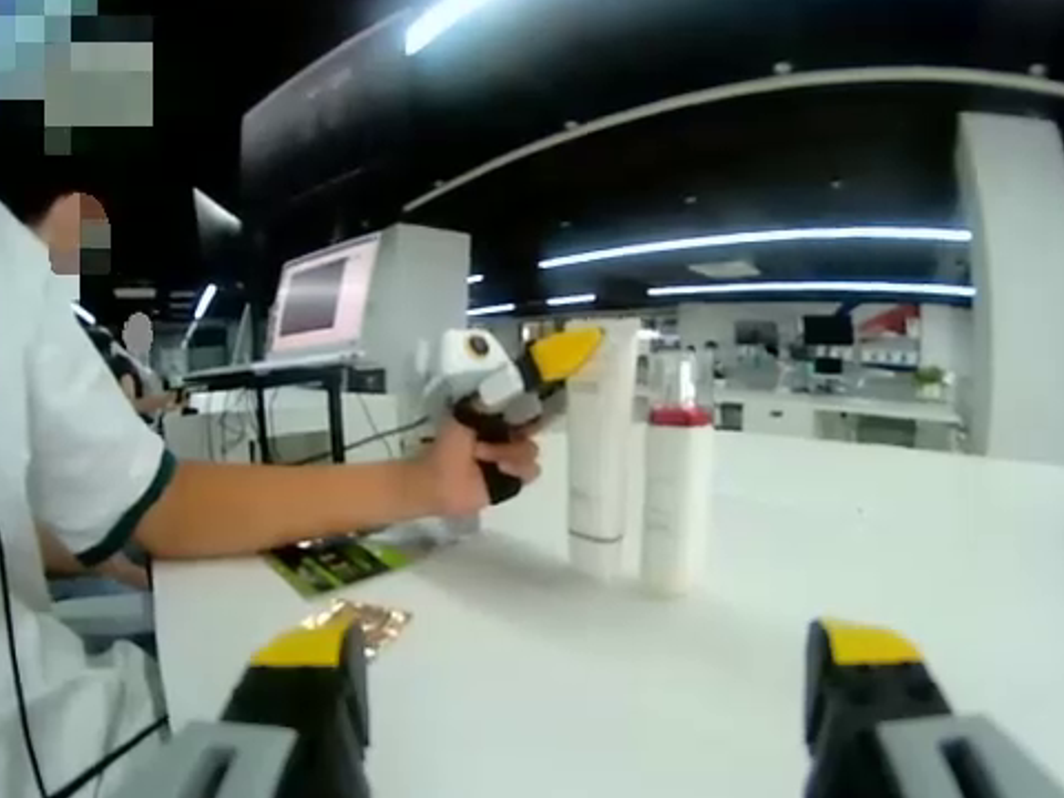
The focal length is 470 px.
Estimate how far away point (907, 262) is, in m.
4.011
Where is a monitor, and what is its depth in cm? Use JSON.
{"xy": [318, 311], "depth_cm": 84.5}
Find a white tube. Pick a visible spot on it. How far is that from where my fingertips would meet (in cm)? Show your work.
Where the fingertips would meet: pixel (623, 617), depth ≈ 12.8 cm
White tube: pixel (599, 391), depth ≈ 30.5 cm
Ahead = object depth − fingertip depth = 30.5 − 12.8 = 17.7 cm
Right of the fingertips ≈ -0.1 cm
Down from the fingertips ≈ -7.9 cm
Total distance = √(ahead² + right² + down²) = √(17.7² + (-0.1)² + (-7.9)²) = 19.4 cm
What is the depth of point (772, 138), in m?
2.708
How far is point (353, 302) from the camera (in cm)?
80.6
